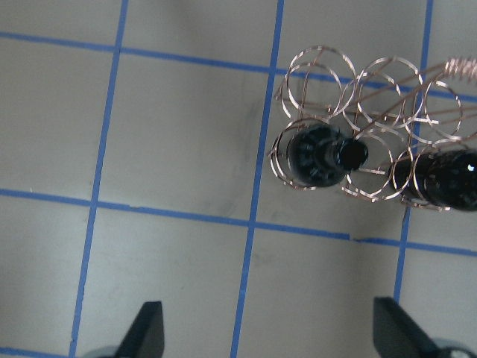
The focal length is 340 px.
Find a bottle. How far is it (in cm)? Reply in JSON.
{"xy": [323, 156], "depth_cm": 33.9}
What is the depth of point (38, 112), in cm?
53.1
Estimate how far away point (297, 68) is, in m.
0.531
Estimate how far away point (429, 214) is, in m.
0.540
